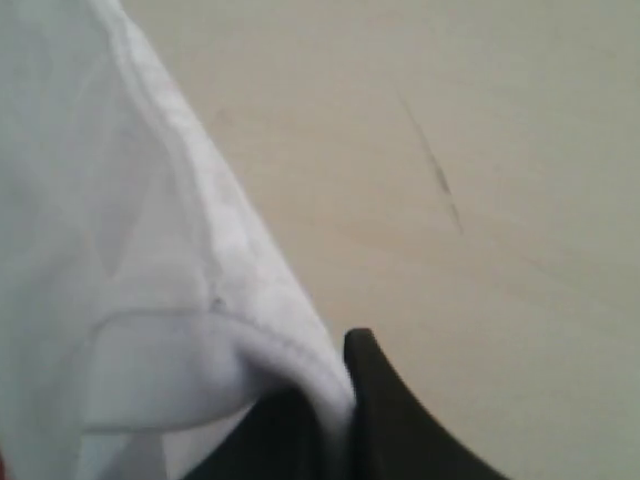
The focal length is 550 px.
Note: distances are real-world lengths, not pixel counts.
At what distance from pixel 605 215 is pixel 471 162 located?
0.048 meters

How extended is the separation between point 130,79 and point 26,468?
11.7 centimetres

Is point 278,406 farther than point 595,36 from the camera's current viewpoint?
No

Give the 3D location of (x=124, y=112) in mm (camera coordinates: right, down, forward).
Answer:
(-59, -39, 166)

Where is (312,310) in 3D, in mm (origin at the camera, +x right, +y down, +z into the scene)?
(-2, 22, 169)

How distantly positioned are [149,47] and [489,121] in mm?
111

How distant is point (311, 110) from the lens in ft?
0.568

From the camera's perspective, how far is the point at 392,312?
17.3 centimetres

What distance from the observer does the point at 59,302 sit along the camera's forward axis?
0.536ft

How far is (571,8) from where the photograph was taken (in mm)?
182

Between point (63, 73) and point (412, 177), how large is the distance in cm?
11.1

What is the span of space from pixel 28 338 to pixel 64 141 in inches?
2.30

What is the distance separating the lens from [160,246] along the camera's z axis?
16.4 centimetres

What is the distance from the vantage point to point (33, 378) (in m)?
0.162

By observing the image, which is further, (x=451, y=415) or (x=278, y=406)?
(x=451, y=415)

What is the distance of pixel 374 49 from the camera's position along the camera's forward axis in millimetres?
176

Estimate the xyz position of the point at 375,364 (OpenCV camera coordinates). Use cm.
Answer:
(1.0, 2.3, 10.0)

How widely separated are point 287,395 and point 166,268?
0.084 metres

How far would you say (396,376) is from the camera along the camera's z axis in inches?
3.77

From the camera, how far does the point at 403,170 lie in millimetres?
175
